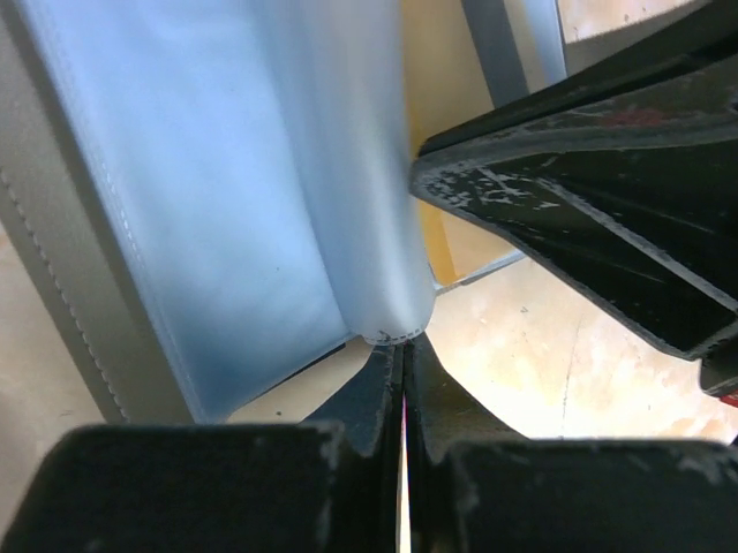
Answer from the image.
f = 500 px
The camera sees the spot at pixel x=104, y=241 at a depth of 4.6 in.
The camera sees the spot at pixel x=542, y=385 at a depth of 7.2 in.
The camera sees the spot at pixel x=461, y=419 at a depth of 3.1 in.
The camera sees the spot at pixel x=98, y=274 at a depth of 4.7 in.
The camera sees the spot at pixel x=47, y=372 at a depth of 4.7 in.
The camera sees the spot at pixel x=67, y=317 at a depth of 4.7 in.
